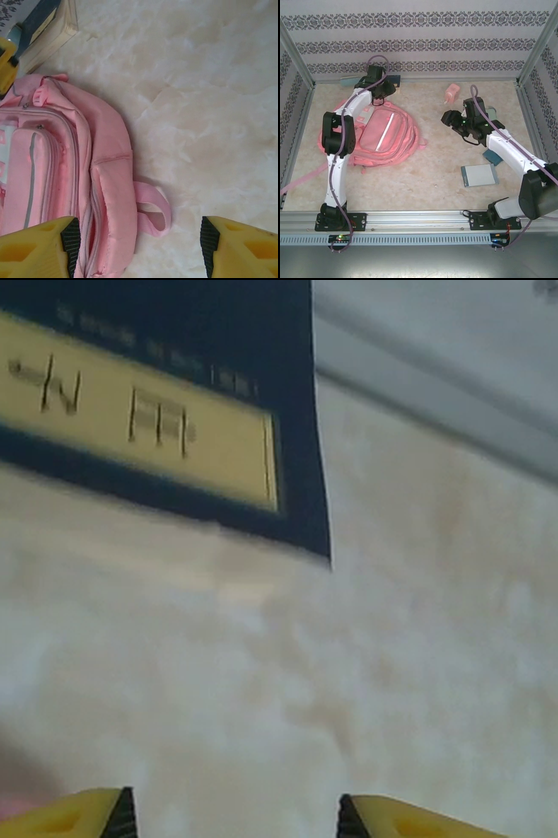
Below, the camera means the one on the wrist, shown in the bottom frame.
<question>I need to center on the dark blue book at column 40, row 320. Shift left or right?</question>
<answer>left</answer>
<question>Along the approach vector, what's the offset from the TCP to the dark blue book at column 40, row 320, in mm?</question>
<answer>99</answer>
